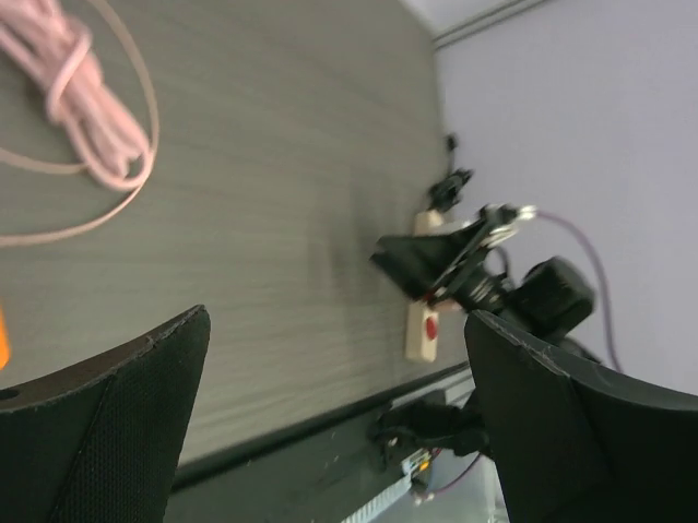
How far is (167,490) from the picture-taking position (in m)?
0.111

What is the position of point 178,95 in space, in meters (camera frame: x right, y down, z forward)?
(-0.152, -0.148, 0.381)

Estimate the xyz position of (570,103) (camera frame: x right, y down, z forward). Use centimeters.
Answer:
(41.5, -29.7, 79.6)

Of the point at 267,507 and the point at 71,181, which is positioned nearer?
the point at 71,181

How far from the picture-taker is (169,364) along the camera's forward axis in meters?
0.113

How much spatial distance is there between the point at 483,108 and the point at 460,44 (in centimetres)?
16.6

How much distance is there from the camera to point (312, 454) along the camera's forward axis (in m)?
0.458

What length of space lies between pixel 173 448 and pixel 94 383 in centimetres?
4.4

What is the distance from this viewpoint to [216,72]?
1.376 ft

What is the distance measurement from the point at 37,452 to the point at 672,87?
92.1cm

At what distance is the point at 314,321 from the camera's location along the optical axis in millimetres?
490

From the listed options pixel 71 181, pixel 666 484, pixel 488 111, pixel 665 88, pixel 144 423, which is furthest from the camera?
pixel 488 111

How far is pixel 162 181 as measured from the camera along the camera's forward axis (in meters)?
0.359

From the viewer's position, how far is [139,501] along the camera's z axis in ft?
0.313

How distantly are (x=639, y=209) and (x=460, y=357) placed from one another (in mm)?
401

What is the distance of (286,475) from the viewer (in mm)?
424

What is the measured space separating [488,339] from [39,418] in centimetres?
10.7

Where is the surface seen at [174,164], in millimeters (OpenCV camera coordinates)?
(-151, -84, 369)

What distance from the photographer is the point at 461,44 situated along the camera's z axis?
935 mm

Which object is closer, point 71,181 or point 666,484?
point 666,484

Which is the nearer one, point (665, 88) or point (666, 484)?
point (666, 484)

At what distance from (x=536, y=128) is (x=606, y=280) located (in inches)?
12.45

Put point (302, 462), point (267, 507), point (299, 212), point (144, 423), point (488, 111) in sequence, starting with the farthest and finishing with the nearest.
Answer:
point (488, 111), point (299, 212), point (302, 462), point (267, 507), point (144, 423)
